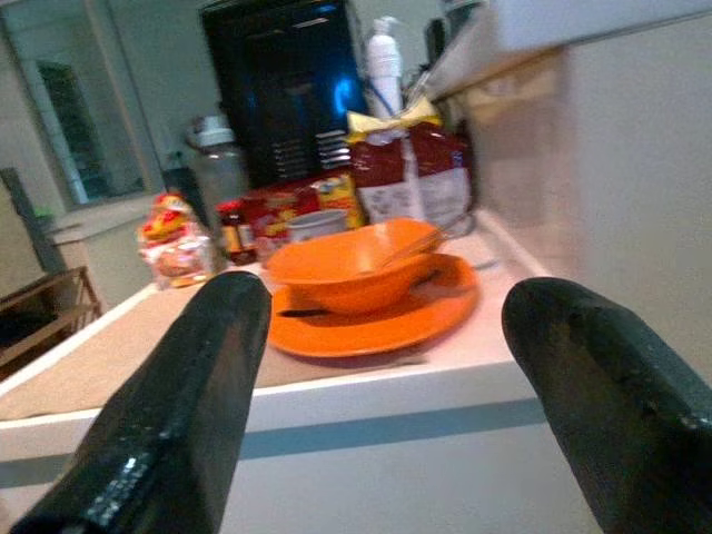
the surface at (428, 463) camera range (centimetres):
37
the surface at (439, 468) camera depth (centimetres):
37
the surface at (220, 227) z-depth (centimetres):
78
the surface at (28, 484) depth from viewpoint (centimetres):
42
